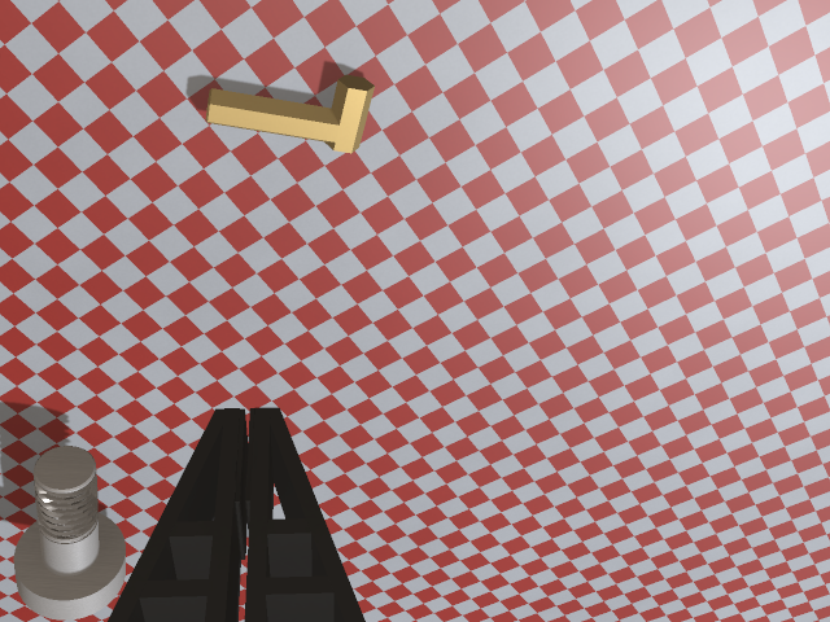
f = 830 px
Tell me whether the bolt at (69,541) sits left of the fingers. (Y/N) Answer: Y
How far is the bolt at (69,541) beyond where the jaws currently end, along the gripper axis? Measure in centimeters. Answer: around 6.7 cm
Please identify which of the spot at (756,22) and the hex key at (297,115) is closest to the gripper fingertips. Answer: the hex key at (297,115)
